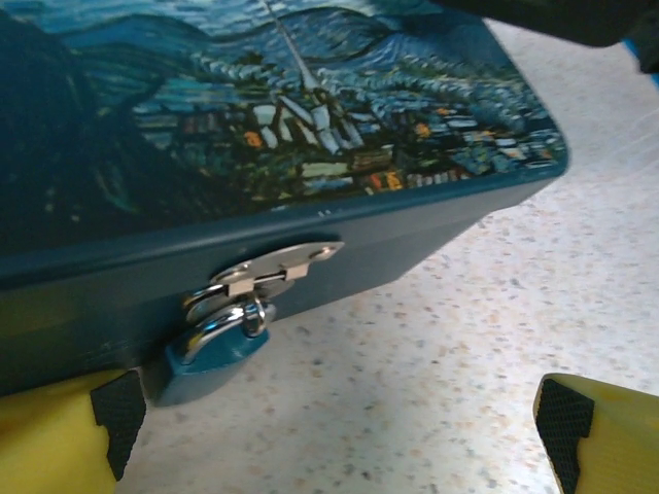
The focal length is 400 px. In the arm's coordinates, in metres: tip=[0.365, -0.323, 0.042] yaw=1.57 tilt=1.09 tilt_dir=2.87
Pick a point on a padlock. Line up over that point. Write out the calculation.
Padlock: pixel (211, 355)
Spot straight below the gripper: (288, 412)
Error right in the image ≈ -0.029 m
Error up in the image ≈ 0.006 m
Image right, in the arm's axes = (cos(yaw), sin(yaw)) = (cos(1.57), sin(1.57)) = (0.001, 1.000)
Image up, in the arm's axes = (-sin(yaw), cos(yaw)) = (-1.000, 0.001)
Move = error right × image right + error up × image up = -0.029 × (0.001, 1.000) + 0.006 × (-1.000, 0.001) = (-0.006, -0.029) m
Goal = tip + move = (0.365, -0.323) + (-0.006, -0.029) = (0.359, -0.352) m
Distance to move = √((-0.006)² + (-0.029)²) = 0.030 m
Lined up already (within 0.02 m)? 0.030 ≥ 0.02, so no
